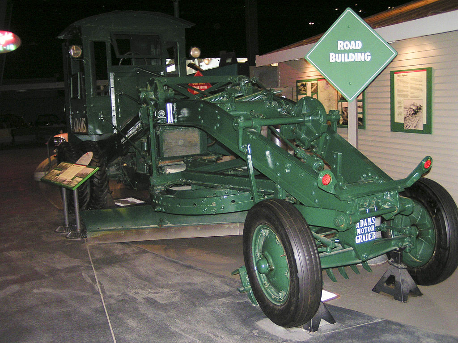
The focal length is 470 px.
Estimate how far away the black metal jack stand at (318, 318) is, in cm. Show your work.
Endpoints: (323, 302), (304, 329)
Actual span ~ 26.0 cm
Apparent span = sqrt((323 - 304)**2 + (329 - 302)**2) = 33 px
Distance = focal length * actual span / apparent span = 470 * 26.0 / 33 = 370.3 cm
